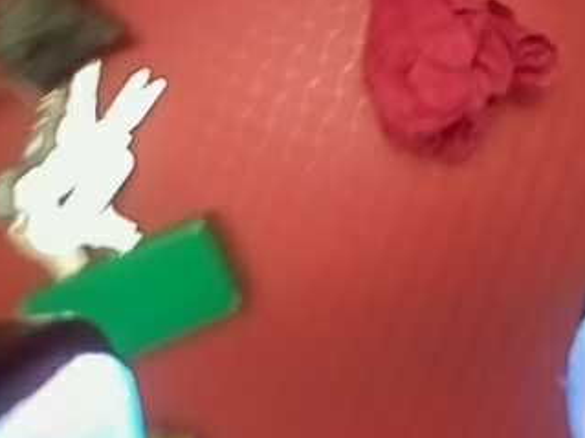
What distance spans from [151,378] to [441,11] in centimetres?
14.6

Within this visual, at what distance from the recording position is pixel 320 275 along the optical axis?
194mm

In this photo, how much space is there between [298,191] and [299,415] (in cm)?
7.1

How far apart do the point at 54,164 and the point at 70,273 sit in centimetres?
3.6

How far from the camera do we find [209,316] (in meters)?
0.185

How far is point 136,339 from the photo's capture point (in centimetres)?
19.0

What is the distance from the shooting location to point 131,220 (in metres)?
0.202

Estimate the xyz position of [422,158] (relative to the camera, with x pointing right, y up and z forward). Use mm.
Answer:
(40, 18, 185)

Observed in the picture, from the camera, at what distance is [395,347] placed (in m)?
0.192

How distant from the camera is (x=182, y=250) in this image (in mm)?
182

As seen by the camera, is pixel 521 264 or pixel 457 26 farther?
pixel 521 264

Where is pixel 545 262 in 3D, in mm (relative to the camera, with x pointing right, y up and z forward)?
(78, -14, 182)

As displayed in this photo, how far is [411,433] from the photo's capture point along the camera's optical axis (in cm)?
19.5

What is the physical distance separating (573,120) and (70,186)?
0.524 feet

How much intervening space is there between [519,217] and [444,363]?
5.1cm

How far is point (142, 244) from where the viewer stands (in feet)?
0.613

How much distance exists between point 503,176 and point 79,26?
0.136 m

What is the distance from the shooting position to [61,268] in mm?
205

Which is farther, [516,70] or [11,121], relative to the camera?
[11,121]

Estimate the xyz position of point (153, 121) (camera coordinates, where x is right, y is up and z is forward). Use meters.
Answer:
(-0.045, 0.031, 0.199)

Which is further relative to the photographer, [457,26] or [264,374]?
[264,374]
